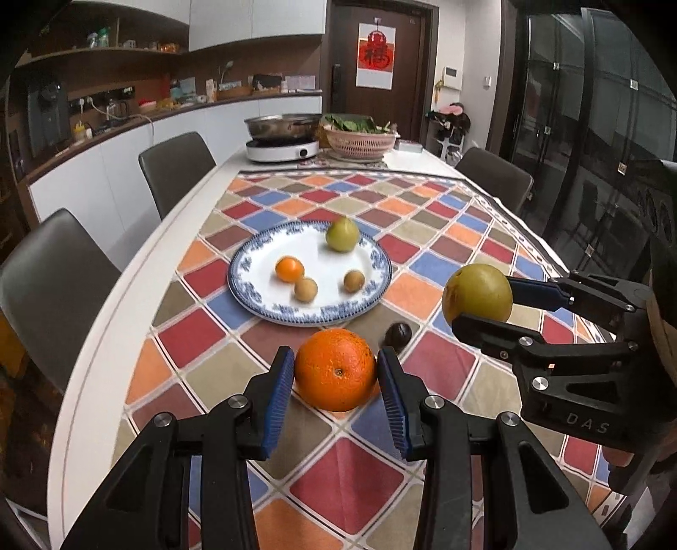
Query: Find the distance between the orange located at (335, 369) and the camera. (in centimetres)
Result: 11.0 centimetres.
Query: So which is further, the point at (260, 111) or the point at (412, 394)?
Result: The point at (260, 111) is the farther one.
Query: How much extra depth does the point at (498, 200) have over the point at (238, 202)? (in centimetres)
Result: Around 10.6 centimetres, I think.
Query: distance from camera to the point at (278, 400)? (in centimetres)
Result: It's 8.6 centimetres away.
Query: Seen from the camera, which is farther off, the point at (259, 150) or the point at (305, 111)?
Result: Farther: the point at (305, 111)
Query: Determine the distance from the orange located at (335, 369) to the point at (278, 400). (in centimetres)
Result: 3.2 centimetres
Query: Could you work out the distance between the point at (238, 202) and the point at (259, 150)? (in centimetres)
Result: Straight line: 30.1 centimetres.
